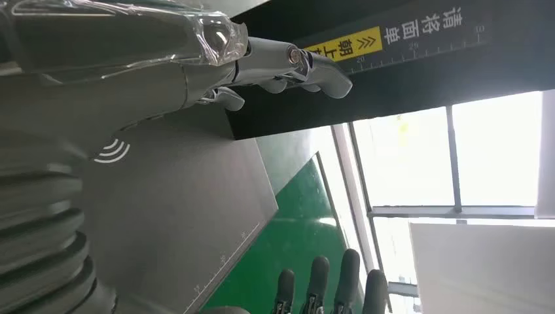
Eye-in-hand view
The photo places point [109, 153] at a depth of 0.21 m.
